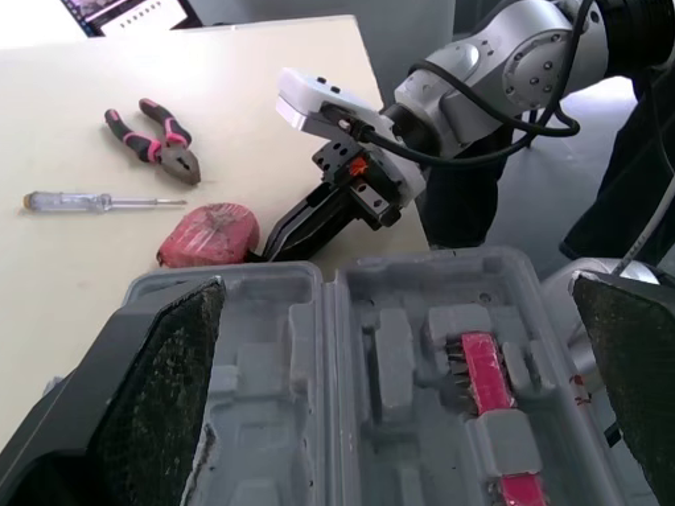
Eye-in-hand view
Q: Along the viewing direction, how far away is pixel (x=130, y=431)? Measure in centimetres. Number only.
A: 6.3
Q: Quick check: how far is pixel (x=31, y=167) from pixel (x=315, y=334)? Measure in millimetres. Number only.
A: 329
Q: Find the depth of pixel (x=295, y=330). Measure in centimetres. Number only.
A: 29.3
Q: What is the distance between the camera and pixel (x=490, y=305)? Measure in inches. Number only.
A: 12.0
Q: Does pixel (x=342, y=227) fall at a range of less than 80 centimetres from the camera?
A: Yes
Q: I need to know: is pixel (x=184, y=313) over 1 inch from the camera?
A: Yes
